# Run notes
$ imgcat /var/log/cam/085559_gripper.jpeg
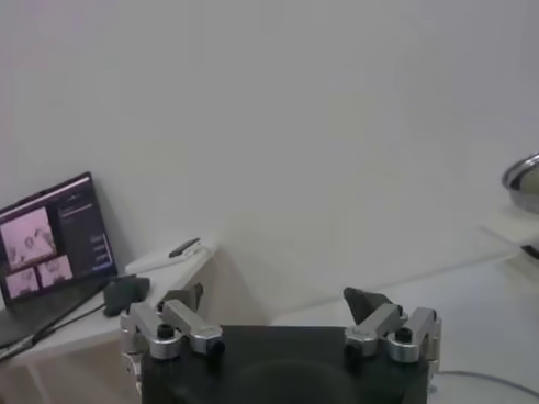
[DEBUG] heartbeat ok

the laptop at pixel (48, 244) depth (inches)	33.9
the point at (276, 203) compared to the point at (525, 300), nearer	point at (525, 300)
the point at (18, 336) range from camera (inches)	23.4
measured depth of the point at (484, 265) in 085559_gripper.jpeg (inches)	26.8
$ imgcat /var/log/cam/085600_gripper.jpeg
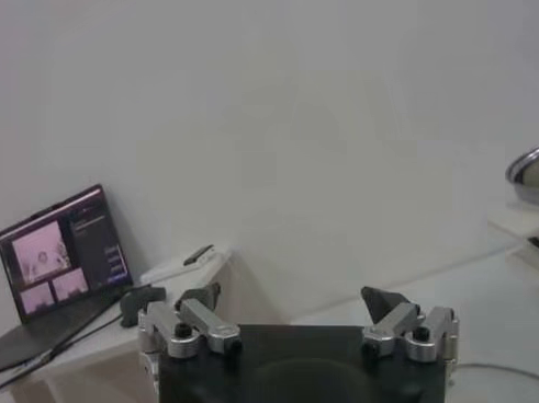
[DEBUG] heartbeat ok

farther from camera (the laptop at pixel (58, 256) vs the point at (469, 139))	laptop at pixel (58, 256)
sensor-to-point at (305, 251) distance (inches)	30.6
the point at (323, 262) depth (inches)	30.4
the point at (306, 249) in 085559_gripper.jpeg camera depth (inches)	30.3
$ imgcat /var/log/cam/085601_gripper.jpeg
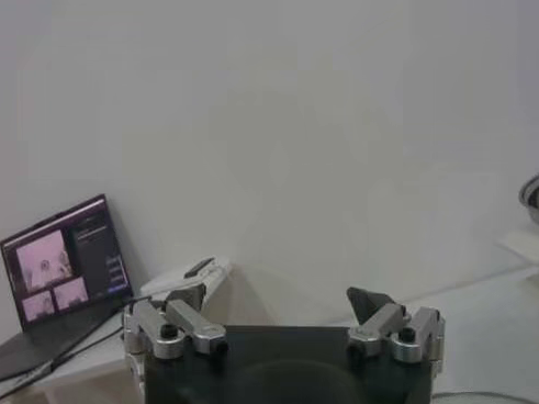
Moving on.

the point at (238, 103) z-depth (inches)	29.2
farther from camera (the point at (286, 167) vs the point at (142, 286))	point at (142, 286)
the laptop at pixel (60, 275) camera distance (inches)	34.5
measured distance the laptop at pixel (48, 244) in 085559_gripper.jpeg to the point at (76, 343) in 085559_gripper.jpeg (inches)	17.6
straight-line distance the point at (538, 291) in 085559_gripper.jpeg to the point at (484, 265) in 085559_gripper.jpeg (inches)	13.6
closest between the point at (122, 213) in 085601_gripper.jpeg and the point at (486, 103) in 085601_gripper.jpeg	point at (486, 103) in 085601_gripper.jpeg
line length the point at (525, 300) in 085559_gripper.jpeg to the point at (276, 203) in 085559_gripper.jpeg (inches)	17.9
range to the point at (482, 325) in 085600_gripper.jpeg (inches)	20.7
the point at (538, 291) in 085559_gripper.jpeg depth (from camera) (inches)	14.3
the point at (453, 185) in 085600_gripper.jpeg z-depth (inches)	26.9
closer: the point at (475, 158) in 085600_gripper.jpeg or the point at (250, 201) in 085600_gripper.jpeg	point at (475, 158) in 085600_gripper.jpeg
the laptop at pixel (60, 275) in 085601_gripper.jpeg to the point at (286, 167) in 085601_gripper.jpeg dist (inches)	24.4
